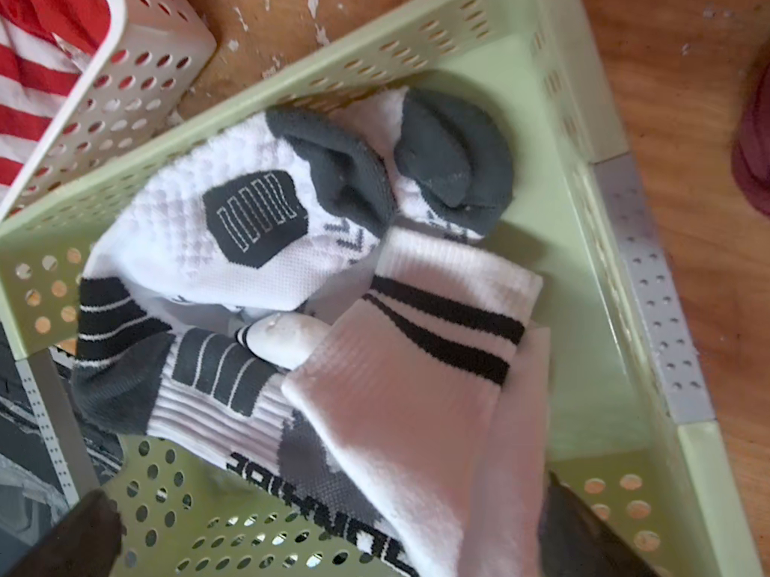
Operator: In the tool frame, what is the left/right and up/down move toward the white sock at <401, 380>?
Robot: 27 millimetres to the right, then 47 millimetres down.
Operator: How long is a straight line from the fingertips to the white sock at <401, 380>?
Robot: About 102 millimetres.
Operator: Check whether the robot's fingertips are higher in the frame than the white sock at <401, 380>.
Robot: No.
